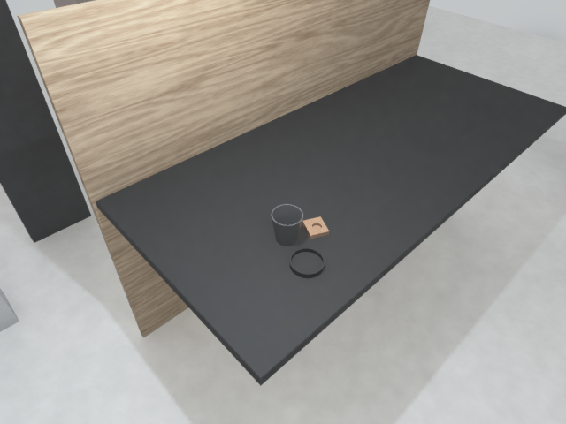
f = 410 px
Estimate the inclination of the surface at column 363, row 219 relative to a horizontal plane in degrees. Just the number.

0

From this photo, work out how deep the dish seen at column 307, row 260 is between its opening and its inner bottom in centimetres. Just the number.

1.2

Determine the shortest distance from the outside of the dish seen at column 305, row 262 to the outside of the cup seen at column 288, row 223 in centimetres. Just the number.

3.0

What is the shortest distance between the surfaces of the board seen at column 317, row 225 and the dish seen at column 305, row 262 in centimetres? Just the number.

4.7

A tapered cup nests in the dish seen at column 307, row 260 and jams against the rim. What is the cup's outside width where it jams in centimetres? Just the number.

8.0

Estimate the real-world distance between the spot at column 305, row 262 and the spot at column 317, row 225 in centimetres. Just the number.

13.8

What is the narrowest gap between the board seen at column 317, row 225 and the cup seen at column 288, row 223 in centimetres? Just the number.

2.9

